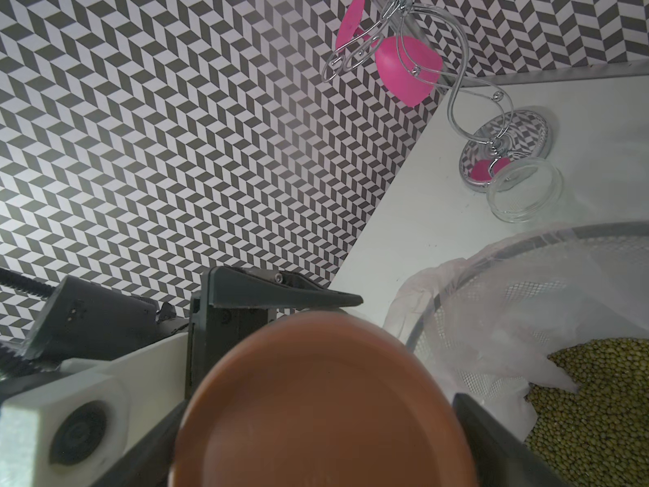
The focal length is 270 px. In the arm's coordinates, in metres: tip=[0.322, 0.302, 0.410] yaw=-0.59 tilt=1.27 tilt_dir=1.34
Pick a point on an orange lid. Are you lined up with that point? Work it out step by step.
Orange lid: pixel (318, 403)
Going straight down, the gripper lands at: (317, 414)
Gap right in the image: about 0.018 m
Gap up in the image: about -0.001 m
Image right, in the arm's axes = (cos(yaw), sin(yaw)) = (cos(-0.59), sin(-0.59)) = (0.831, -0.556)
Image up, in the arm's axes = (-sin(yaw), cos(yaw)) = (0.556, 0.831)
Move = gap right * image right + gap up * image up = 0.018 * (0.831, -0.556) + (-0.001) * (0.556, 0.831) = (0.014, -0.011) m
New position = tip + move = (0.322, 0.302) + (0.014, -0.011) = (0.336, 0.291) m
Distance to move = sqrt(0.014^2 + (-0.011)^2) = 0.018 m
Lined up (within 0.02 m)? 0.018 < 0.02, so yes
